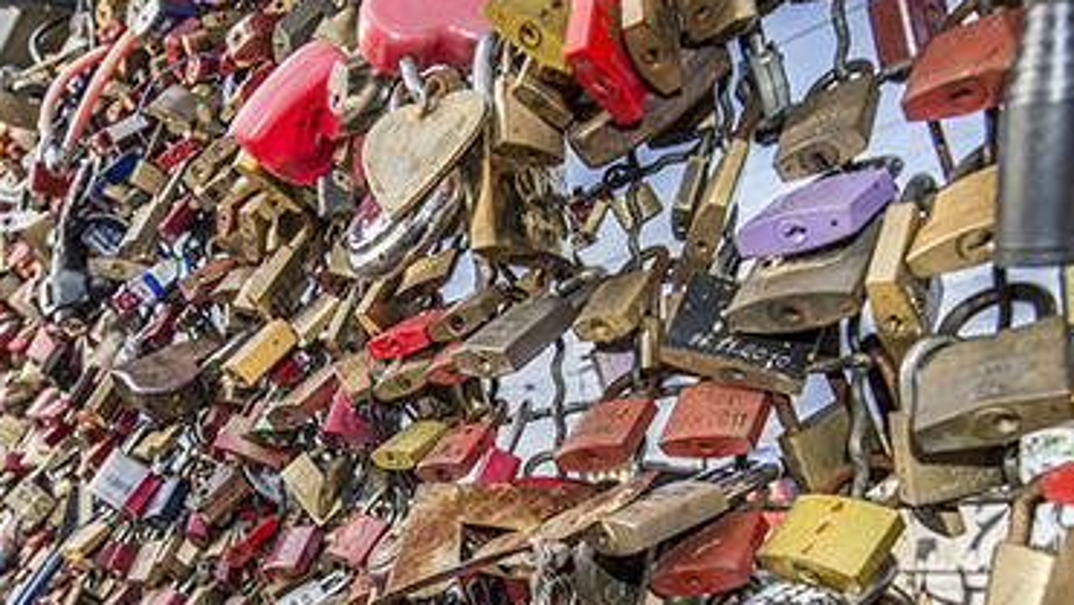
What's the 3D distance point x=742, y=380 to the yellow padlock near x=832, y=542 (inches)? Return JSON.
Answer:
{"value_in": 2.2}
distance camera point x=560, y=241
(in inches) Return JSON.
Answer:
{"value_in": 15.4}
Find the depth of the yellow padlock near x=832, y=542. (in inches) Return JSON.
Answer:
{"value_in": 10.7}
